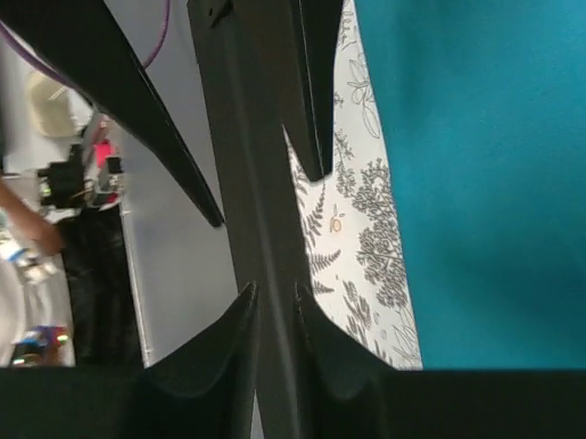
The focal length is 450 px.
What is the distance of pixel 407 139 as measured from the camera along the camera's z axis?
22.6cm

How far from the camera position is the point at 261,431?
0.404 m

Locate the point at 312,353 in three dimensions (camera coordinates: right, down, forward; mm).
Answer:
(4, 26, 87)

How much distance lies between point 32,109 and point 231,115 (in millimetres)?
1994

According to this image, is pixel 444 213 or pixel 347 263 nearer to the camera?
pixel 444 213

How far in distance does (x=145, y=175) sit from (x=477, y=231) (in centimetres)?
54.1

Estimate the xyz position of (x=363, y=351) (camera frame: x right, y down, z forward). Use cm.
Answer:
(1.4, 2.6, 8.9)

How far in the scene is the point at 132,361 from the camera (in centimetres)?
100.7

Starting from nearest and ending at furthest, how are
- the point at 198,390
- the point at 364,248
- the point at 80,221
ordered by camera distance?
the point at 198,390 → the point at 364,248 → the point at 80,221

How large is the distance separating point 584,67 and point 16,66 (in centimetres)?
240.5

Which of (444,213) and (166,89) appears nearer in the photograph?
(444,213)

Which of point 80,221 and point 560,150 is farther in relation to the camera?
point 80,221

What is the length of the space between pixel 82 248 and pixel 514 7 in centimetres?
100.6

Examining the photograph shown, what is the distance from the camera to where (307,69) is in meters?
0.110

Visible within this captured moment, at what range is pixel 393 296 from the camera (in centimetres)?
24.5

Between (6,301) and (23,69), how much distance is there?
156.4cm

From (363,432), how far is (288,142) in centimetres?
28.5

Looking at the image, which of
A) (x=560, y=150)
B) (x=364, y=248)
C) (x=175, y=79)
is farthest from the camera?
(x=175, y=79)

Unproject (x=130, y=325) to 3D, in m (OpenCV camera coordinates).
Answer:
(-0.375, 0.245, 1.009)

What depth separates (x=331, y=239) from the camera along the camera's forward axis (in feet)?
0.940

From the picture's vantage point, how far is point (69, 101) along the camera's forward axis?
2.048 metres

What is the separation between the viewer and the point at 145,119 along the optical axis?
0.326 feet

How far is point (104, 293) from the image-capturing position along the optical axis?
984 mm
